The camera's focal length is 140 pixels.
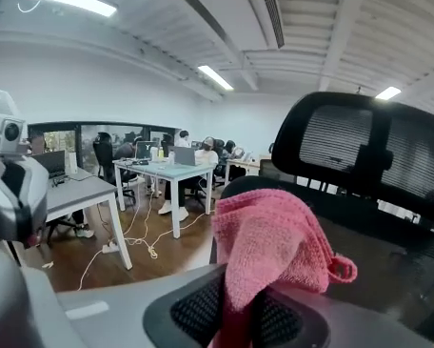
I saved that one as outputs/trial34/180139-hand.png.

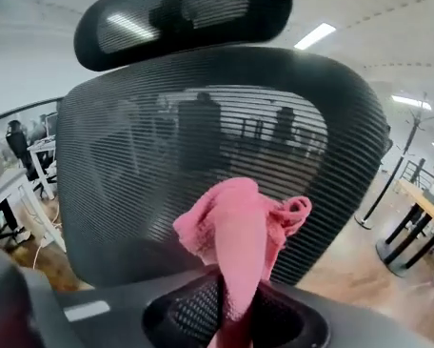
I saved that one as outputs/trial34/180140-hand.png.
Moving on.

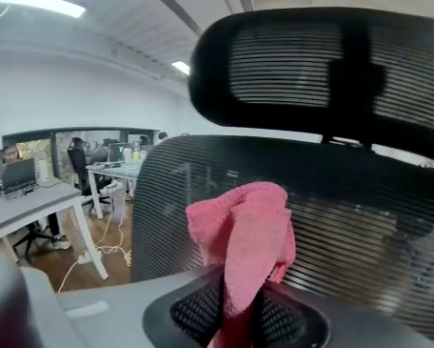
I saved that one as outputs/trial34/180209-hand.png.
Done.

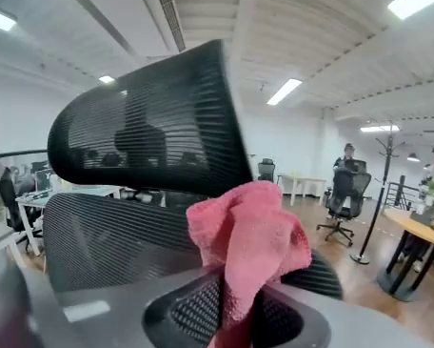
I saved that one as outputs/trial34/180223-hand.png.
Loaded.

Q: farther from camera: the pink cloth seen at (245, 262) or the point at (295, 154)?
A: point at (295, 154)
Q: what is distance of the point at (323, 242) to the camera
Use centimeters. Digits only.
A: 163.0
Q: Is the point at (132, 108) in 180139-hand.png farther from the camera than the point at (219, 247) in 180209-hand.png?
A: yep
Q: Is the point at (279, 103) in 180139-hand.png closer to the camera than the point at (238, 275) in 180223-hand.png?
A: nope
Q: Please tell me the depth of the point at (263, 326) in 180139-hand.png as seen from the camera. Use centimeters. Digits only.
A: 5.5
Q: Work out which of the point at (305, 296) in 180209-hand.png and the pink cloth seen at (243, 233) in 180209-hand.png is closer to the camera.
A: point at (305, 296) in 180209-hand.png
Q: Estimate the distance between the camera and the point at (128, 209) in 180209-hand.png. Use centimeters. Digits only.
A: 213.8
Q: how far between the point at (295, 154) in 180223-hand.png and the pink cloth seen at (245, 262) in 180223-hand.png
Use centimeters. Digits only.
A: 428.6
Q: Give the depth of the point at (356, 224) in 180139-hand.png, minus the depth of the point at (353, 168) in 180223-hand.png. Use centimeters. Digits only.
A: -133.2
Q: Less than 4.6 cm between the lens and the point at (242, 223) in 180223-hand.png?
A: nope
